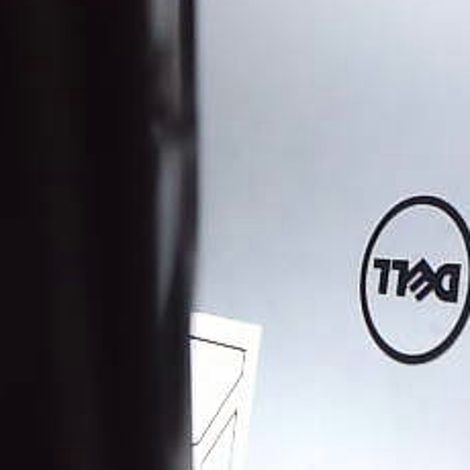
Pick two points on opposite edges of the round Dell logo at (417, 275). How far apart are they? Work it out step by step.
Real size ≈ 3.9 cm
Endpoints: (417, 197), (417, 362)
Size in the image = 362 - 197 = 165 px
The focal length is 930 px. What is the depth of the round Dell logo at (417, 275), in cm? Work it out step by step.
Distance = focal length * real size / size in the image = 930 * 3.9 / 165 = 22.0 cm
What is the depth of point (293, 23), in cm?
28.6
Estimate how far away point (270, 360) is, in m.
0.27
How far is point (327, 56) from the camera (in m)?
0.27
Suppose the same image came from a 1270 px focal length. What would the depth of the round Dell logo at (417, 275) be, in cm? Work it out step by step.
Distance = focal length * real size / size in the image = 1270 * 3.9 / 165 = 30.0 cm
